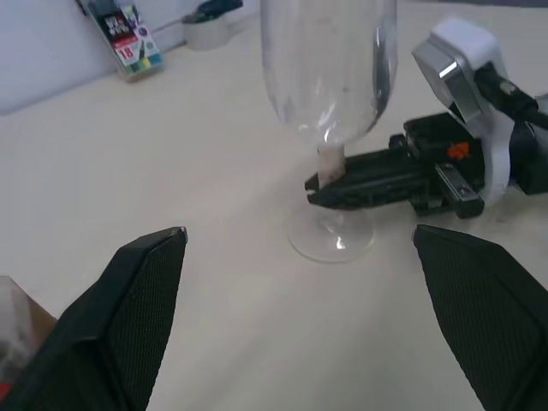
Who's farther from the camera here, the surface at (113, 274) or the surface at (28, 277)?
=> surface at (28, 277)
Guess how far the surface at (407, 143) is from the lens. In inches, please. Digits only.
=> 9.1
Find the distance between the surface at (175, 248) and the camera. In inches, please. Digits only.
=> 3.7
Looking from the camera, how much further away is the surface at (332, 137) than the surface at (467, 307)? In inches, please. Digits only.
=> 4.0
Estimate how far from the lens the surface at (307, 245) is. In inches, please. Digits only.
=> 9.9
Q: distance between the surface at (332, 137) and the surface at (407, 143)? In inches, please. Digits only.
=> 3.2
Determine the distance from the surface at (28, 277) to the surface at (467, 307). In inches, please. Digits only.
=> 11.8
